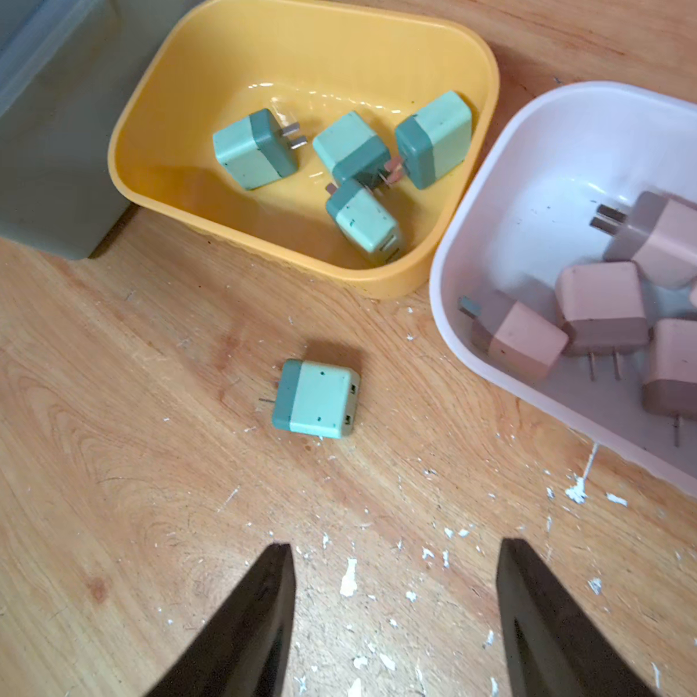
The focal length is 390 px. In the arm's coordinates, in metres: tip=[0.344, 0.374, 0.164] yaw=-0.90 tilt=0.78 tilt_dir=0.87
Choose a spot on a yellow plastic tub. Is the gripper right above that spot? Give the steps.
Yellow plastic tub: at (308, 59)
Going straight down, the gripper lands at: (443, 508)
Offset right in the image ≈ -0.091 m
Offset up in the image ≈ 0.303 m
Image right, in the arm's axes = (cos(yaw), sin(yaw)) = (cos(-0.90), sin(-0.90)) = (0.622, -0.783)
Image up, in the arm's axes = (-sin(yaw), cos(yaw)) = (0.783, 0.622)
Move = offset right × image right + offset up × image up = -0.091 × (0.622, -0.783) + 0.303 × (0.783, 0.622) = (0.181, 0.260) m
New position = tip + move = (0.344, 0.374) + (0.181, 0.260) = (0.525, 0.634) m
Length of the move = √(0.181² + 0.260²) = 0.317 m
Lined up (within 0.02 m)? 0.317 ≥ 0.02, so no
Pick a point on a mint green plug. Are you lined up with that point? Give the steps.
Mint green plug: at (316, 398)
Going straight down, the gripper lands at: (443, 508)
Offset right in the image ≈ -0.073 m
Offset up in the image ≈ 0.059 m
Image right, in the arm's axes = (cos(yaw), sin(yaw)) = (cos(-0.90), sin(-0.90)) = (0.622, -0.783)
Image up, in the arm's axes = (-sin(yaw), cos(yaw)) = (0.783, 0.622)
Move = offset right × image right + offset up × image up = -0.073 × (0.622, -0.783) + 0.059 × (0.783, 0.622) = (0.001, 0.094) m
New position = tip + move = (0.344, 0.374) + (0.001, 0.094) = (0.345, 0.468) m
Length of the move = √(0.001² + 0.094²) = 0.094 m
Lined up (within 0.02 m)? 0.094 ≥ 0.02, so no
